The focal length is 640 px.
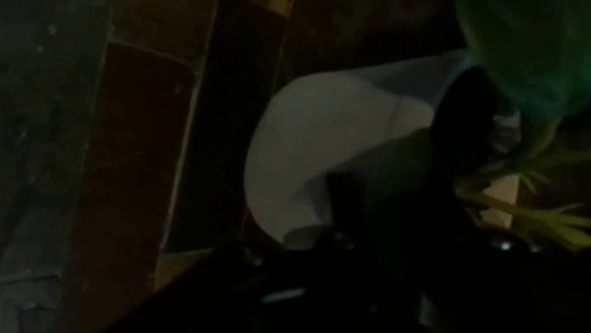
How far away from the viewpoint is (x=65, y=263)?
188 mm

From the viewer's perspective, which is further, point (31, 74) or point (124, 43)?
point (124, 43)

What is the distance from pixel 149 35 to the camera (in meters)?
0.198

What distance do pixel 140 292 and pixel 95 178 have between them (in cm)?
5.3

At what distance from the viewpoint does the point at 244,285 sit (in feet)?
0.368

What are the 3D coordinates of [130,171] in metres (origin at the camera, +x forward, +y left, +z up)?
(0.205, 0.054, -0.002)

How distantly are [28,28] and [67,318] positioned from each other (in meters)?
0.089

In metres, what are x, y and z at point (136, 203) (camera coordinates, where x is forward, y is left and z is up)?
(0.211, 0.053, -0.012)

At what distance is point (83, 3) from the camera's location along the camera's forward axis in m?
0.171

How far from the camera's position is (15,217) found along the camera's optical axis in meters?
0.167

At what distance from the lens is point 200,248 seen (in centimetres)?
25.2

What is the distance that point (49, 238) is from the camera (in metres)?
0.180

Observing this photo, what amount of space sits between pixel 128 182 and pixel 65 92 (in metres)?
0.042

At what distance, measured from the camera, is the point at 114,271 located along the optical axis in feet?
0.687

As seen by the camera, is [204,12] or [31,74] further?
[204,12]

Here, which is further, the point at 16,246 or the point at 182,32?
the point at 182,32

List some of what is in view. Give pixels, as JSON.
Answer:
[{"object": "green leaf", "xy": [547, 29]}]
